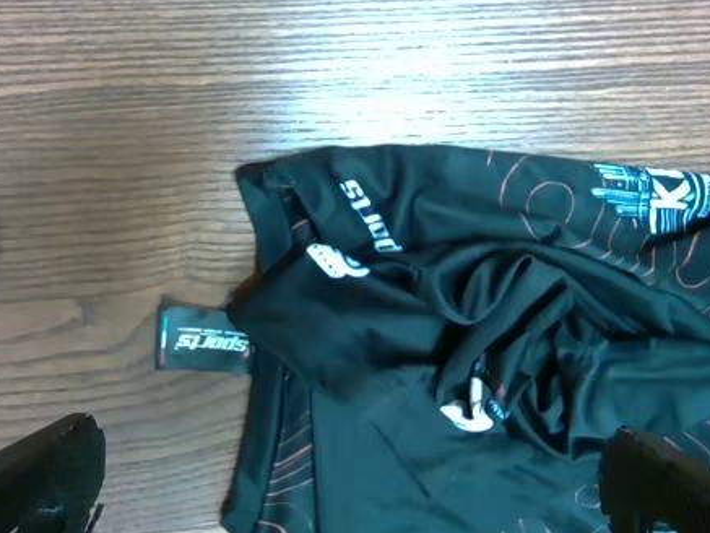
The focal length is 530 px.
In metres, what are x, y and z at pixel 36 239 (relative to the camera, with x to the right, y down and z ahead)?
(-0.138, -0.012, 0.227)

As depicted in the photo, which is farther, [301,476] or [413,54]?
[301,476]

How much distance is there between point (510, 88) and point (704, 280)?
0.468 feet

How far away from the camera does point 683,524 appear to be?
0.243ft

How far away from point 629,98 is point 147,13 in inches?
8.83

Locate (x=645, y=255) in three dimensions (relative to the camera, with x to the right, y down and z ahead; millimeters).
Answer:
(147, -5, 265)

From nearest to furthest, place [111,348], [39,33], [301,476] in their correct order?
[39,33] < [111,348] < [301,476]

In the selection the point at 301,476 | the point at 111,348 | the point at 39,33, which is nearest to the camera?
the point at 39,33

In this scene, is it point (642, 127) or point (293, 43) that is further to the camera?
point (642, 127)

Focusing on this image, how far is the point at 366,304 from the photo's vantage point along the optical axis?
242 mm

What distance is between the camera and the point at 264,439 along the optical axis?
256 mm

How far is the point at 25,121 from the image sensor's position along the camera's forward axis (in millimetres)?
218

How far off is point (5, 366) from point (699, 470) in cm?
26.2

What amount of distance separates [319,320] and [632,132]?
0.586 ft

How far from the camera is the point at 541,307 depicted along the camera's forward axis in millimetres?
263

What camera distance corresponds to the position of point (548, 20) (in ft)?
0.789

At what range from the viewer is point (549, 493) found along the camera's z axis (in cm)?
28.4

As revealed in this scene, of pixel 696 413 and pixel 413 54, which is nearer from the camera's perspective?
pixel 413 54

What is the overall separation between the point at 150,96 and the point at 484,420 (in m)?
0.217

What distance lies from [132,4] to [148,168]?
0.220 ft

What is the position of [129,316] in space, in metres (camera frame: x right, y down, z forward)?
(-0.103, 0.022, 0.239)

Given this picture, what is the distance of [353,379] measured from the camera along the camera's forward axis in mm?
244

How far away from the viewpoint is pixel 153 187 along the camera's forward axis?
0.230 metres
